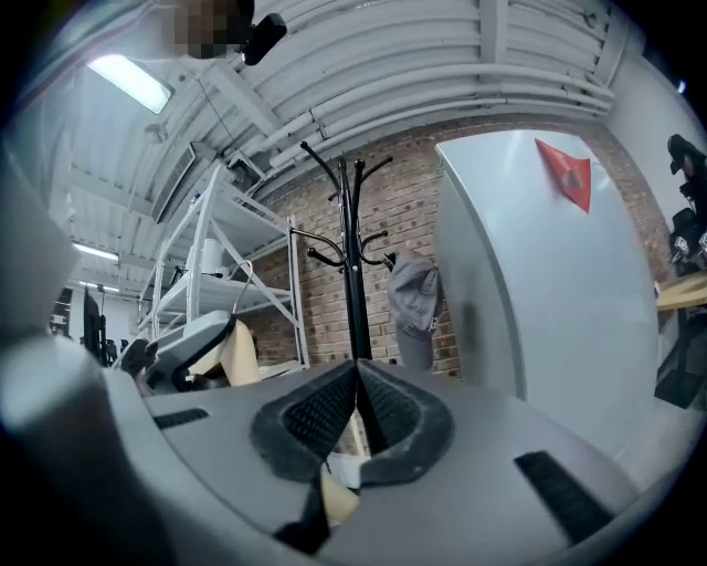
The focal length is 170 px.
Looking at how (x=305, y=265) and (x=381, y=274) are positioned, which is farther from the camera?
(x=305, y=265)

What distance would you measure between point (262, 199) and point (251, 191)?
0.555ft

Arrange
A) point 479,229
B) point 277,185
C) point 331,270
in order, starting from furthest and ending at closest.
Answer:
1. point 277,185
2. point 331,270
3. point 479,229

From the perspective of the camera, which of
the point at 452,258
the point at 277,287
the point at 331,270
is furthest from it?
the point at 277,287

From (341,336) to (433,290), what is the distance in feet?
2.391

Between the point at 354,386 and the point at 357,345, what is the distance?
1.059 feet

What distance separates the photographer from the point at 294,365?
2.726ft

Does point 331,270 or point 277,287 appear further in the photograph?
point 277,287

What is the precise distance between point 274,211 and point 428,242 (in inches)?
51.49

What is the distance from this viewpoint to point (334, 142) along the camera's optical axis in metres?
1.043

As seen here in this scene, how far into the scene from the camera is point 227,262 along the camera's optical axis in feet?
4.278

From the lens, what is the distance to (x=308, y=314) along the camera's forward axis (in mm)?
1047

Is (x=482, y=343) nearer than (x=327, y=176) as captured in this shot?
Yes

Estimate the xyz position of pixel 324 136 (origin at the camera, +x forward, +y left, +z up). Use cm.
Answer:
(99.5, 22.4, 105.0)

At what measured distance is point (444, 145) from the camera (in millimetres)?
273

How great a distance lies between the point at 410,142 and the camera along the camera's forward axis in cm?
101.3

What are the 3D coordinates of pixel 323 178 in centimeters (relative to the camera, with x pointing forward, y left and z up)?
(123.4, 25.9, 82.9)

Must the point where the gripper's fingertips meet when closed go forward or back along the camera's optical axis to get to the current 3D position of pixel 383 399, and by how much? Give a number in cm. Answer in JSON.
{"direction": "back", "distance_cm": 2.8}

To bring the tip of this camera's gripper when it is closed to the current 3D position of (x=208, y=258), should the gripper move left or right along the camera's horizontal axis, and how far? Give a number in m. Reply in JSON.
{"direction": "left", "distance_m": 0.733}

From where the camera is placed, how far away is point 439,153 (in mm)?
285

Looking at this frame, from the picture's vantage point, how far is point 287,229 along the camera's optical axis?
3.633 ft

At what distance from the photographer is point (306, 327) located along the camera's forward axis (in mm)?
1036

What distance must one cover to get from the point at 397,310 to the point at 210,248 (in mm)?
944

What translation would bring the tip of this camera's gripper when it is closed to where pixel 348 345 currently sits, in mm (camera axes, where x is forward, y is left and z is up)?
(813, 29, -322)

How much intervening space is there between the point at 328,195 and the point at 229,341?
4.126 feet

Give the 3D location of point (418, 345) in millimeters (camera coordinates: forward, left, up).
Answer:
(329, -134, -139)

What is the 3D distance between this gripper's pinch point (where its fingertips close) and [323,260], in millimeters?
299
